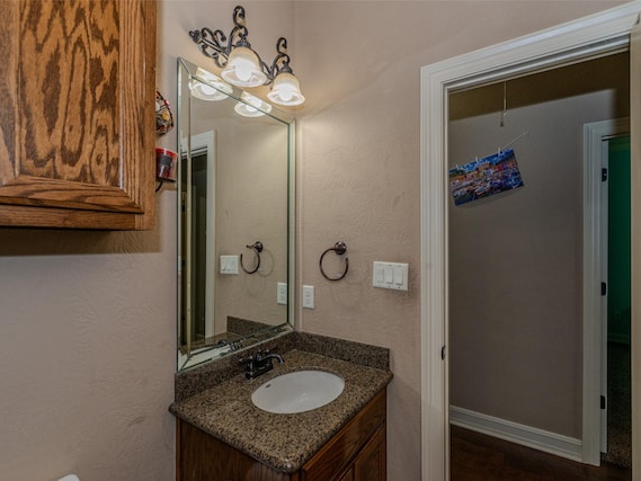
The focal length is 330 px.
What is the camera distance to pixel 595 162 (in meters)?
1.99

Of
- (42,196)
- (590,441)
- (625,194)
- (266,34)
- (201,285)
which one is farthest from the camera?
(625,194)

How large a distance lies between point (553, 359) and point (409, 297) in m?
1.48

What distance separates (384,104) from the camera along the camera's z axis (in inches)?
55.6

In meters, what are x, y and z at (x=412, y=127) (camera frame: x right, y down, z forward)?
(0.38, -0.46, 1.34)

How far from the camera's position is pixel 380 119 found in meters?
1.42

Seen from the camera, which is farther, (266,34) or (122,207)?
(266,34)

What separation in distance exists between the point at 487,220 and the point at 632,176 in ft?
4.64

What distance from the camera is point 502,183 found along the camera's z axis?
7.46 feet

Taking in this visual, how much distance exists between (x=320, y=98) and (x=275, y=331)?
1161 mm

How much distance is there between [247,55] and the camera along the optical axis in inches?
48.3

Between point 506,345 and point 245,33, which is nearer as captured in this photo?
point 245,33

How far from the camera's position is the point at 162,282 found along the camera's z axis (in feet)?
3.65

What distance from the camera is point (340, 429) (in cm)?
109

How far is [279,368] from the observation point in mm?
1444

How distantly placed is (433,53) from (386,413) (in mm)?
1535

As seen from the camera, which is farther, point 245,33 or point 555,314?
point 555,314

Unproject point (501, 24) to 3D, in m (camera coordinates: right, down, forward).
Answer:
(0.66, -0.78, 1.18)

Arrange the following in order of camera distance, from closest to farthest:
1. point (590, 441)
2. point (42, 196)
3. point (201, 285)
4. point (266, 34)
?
point (42, 196)
point (201, 285)
point (266, 34)
point (590, 441)

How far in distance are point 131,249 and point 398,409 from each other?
1.23 metres

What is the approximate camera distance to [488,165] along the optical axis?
7.63ft

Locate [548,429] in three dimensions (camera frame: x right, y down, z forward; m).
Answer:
(1.50, 1.25, 2.14)

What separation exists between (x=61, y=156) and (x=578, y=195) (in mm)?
2551
